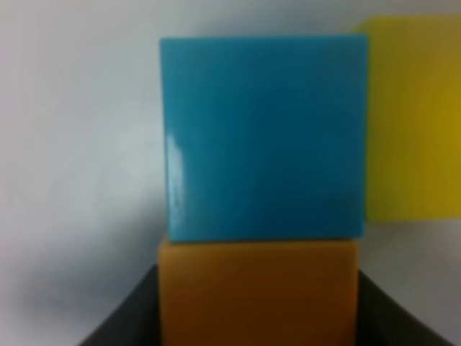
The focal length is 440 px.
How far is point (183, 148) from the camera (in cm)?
9.0
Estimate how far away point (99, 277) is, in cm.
10.8
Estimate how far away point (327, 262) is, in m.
0.096
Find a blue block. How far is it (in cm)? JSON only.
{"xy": [263, 137], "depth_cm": 9.1}
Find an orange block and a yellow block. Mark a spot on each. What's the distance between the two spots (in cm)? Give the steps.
Orange block: at (258, 303), depth ~ 9.7 cm
Yellow block: at (414, 116), depth ~ 10.1 cm
Difference across the image ~ 5.5 cm
Depth difference = 10.1 - 9.7 = 0.4 cm
Total distance = sqrt(difference across the image**2 + depth difference**2) = sqrt(5.5**2 + 0.4**2) = 5.5 cm
